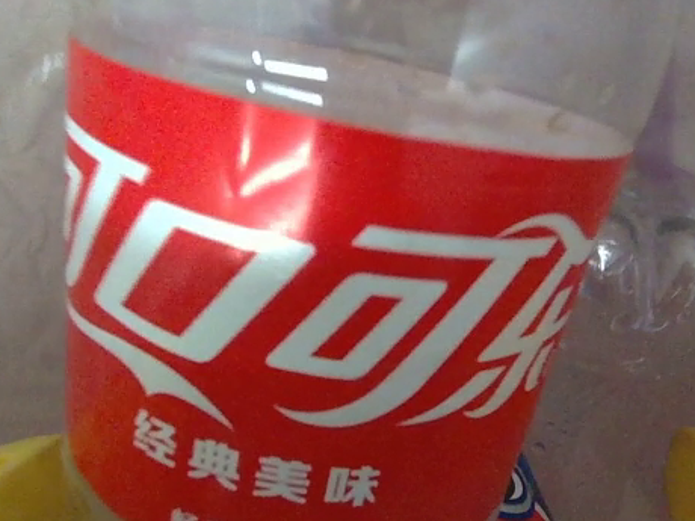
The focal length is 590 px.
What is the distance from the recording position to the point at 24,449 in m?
0.087

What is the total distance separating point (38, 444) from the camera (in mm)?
88

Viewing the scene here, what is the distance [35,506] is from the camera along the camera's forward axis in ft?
0.280

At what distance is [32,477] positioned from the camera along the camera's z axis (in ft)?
0.277

